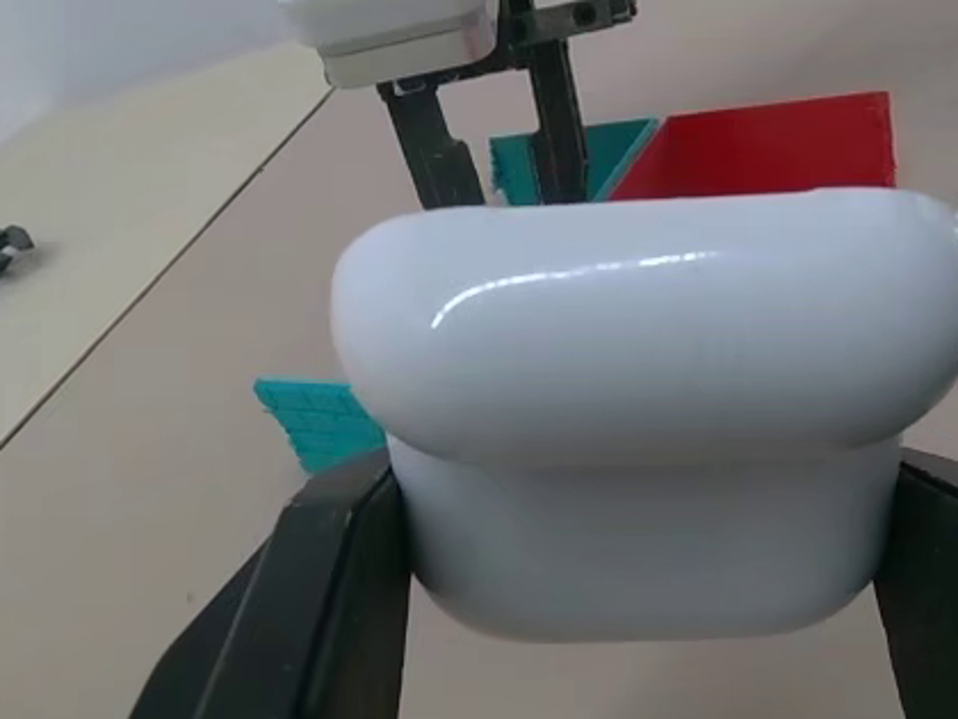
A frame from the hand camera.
What gripper opening do I need for the case at column 658, row 425, in cm? Roughly is fine. Answer in JSON. Answer: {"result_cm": 4}
Quick one: depth of the case at column 658, row 425, in cm? Roughly is fine. Answer in JSON. Answer: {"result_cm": 7}
